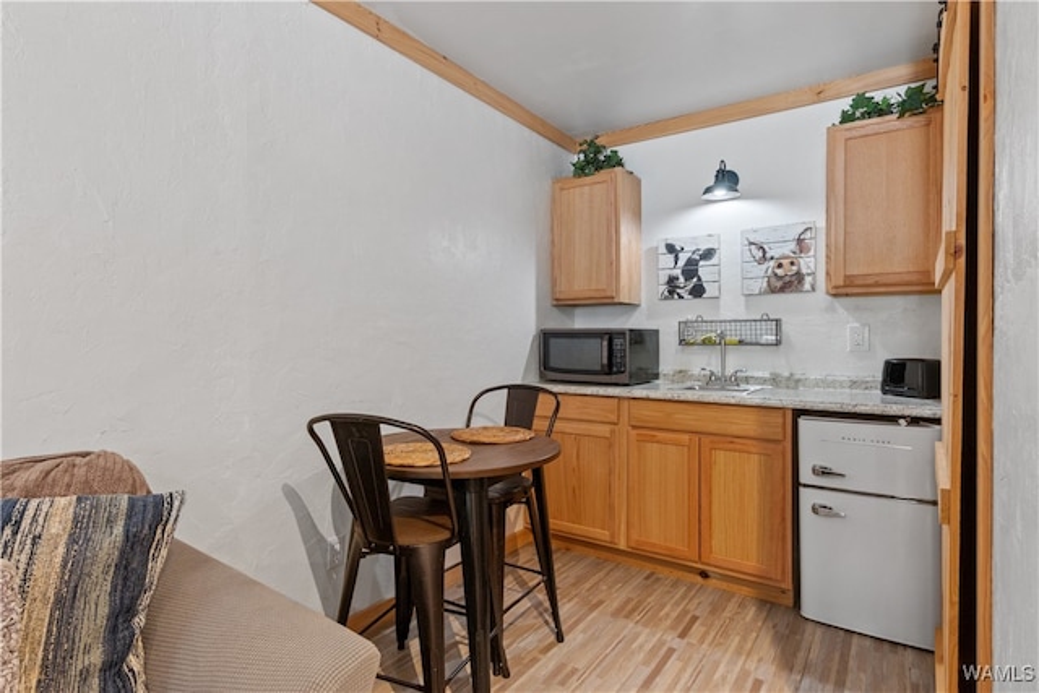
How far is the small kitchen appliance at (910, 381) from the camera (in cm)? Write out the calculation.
Edge pixels: (881, 378), (940, 378)
True size ≈ 26.4 cm
Apparent size = 940 - 881 = 59 px
Focal length ≈ 530 px
Depth = focal length × true size / apparent size = 530 × 26.4 / 59 = 237.2 cm
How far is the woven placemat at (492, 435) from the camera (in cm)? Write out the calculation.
Edge pixels: (450, 435), (535, 435)
True size ≈ 33.5 cm
Apparent size = 535 - 450 = 85 px
Depth = focal length × true size / apparent size = 530 × 33.5 / 85 = 208.9 cm
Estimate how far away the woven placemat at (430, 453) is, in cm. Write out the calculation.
Edge pixels: (382, 453), (471, 453)
True size ≈ 29.4 cm
Apparent size = 471 - 382 = 89 px
Depth = focal length × true size / apparent size = 530 × 29.4 / 89 = 175.1 cm
